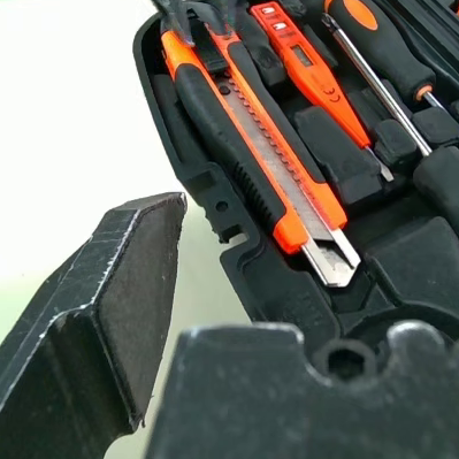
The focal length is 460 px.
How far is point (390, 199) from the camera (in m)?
0.196
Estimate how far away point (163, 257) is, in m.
0.088
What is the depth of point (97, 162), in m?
0.213
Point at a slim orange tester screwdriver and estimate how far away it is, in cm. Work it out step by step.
Location: (307, 69)
Endpoints: (311, 100), (338, 82)
Span in pixels = sqrt((338 - 311)^2 + (100 - 82)^2) = 32 px
True span ≈ 1.6 cm
Distance from the camera = focal length * true span / span in pixels = 460 * 1.6 / 32 = 23.0 cm
